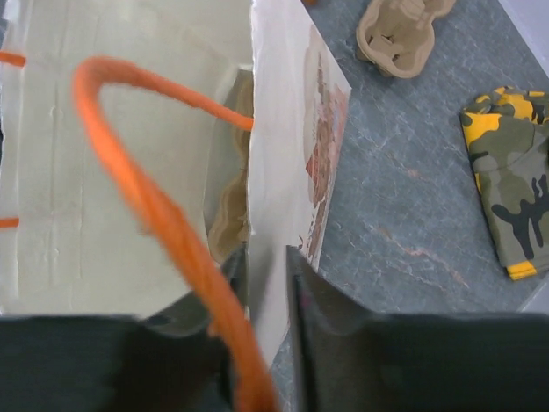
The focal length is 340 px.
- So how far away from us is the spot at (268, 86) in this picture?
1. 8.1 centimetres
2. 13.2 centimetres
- 2
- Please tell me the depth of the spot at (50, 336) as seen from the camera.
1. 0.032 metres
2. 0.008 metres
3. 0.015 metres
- 1
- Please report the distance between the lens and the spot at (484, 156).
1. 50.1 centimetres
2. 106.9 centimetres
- 1
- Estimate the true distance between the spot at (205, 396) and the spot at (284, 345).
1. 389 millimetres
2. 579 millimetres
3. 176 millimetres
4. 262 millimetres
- 1
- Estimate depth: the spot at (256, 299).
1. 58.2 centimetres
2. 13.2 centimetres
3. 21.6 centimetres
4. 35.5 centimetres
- 2
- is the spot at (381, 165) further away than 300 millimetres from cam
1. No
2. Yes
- 2
